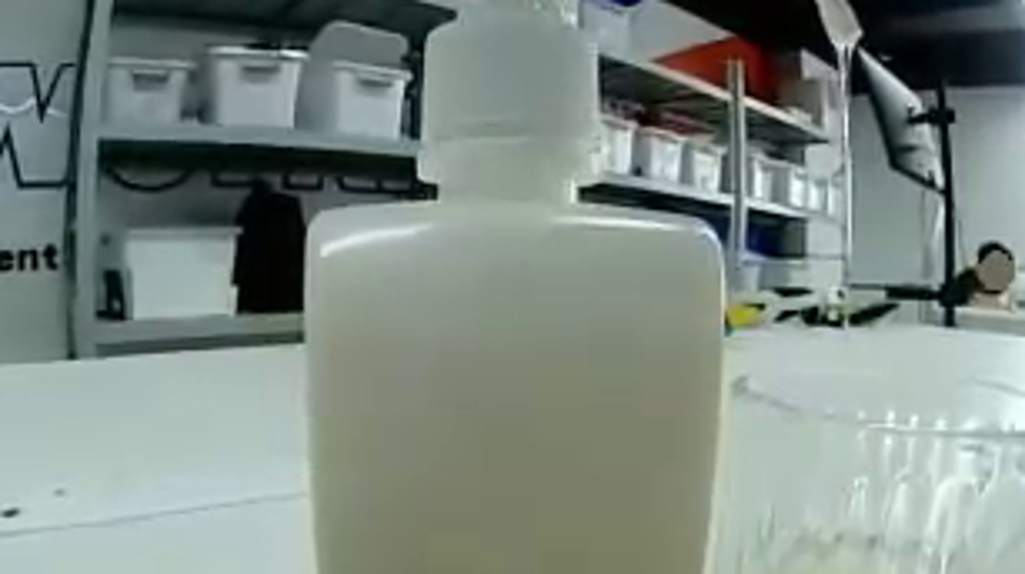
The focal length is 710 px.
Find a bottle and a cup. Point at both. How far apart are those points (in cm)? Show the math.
Bottle: pixel (515, 338), depth ≈ 8.8 cm
Cup: pixel (893, 505), depth ≈ 10.6 cm
Difference in the image plane ≈ 7.1 cm
Depth difference = 10.6 - 8.8 = 1.8 cm
Straight-line distance = √(difference in the image plane² + depth difference²) = √(7.1² + 1.8²) = 7.3 cm
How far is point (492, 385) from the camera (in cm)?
8.9
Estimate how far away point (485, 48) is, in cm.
10.0
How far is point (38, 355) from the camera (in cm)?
207.9
